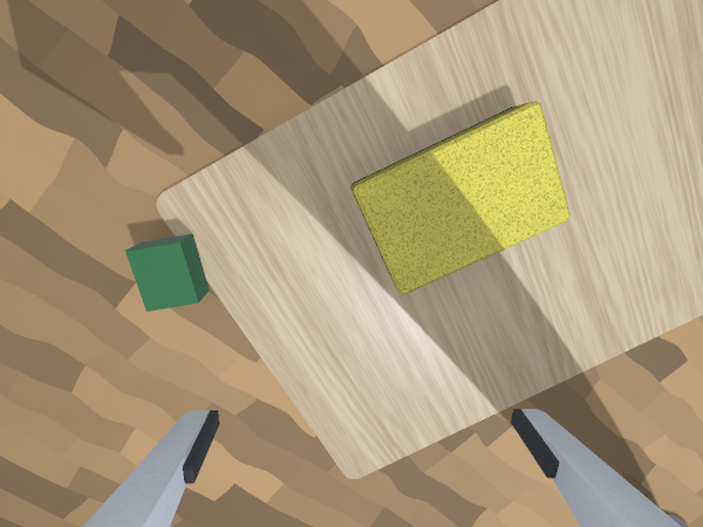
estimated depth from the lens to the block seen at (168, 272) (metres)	0.20
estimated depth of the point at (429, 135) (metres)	0.21
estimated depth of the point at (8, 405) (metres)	0.25
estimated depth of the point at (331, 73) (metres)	0.20
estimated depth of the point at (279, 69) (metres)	0.20
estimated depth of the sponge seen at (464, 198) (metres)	0.20
